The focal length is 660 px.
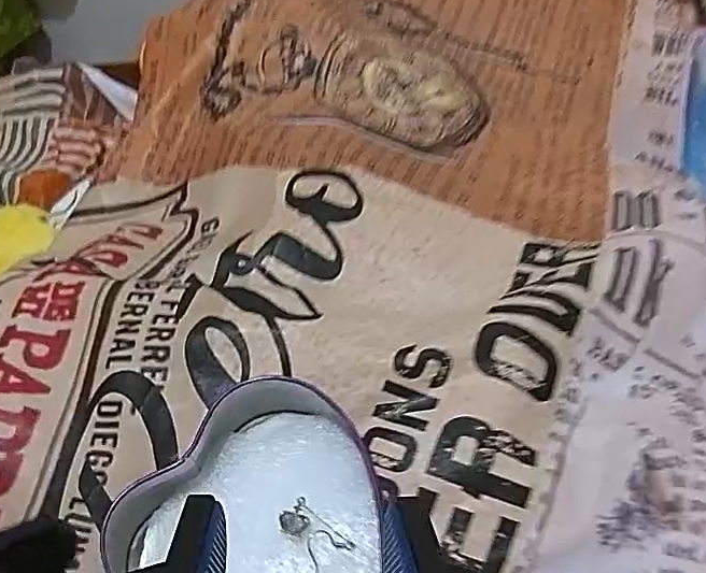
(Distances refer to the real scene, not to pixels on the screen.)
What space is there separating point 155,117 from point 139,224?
4.38 inches

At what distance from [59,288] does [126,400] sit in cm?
8.1

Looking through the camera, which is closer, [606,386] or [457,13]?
[606,386]

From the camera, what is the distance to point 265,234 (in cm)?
35.3

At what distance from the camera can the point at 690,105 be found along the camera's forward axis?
501 millimetres

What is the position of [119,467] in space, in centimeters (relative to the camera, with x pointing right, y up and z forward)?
(-9.7, -7.5, 25.8)

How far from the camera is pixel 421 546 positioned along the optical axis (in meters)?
0.101

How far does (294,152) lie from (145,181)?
127 millimetres

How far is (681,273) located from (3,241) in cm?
51.1

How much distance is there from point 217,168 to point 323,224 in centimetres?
11.6

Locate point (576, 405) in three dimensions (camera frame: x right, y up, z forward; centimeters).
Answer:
(9.7, -5.0, 27.3)

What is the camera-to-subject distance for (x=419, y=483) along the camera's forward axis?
0.244 m

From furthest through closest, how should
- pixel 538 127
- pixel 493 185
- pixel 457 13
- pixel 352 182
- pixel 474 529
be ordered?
pixel 457 13 → pixel 538 127 → pixel 493 185 → pixel 352 182 → pixel 474 529

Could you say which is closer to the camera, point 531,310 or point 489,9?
point 531,310

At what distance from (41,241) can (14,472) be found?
318 millimetres

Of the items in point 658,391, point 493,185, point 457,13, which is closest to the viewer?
point 658,391

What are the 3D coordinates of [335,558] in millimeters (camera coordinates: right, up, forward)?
(-5, -91, 210)

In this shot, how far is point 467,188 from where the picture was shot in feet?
1.270

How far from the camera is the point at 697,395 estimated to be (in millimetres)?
278

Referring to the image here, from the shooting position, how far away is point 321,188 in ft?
1.216

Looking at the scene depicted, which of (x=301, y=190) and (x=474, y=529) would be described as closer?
(x=474, y=529)

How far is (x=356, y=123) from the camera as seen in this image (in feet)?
1.436

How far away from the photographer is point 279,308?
301 mm
